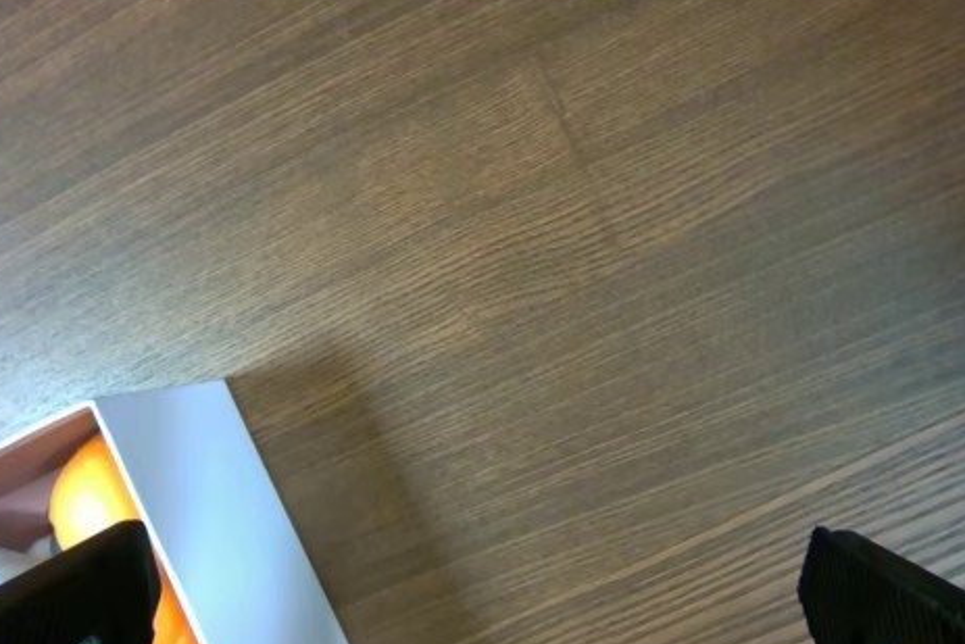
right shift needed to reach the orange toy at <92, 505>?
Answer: No.
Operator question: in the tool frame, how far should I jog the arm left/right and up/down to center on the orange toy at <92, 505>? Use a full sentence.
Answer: The alignment correction needed for the orange toy at <92, 505> in the gripper's frame is 15.3 cm to the left and 10.2 cm down.
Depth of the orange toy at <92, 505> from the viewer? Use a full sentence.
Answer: Measured from the camera, the orange toy at <92, 505> is 25.3 cm away.
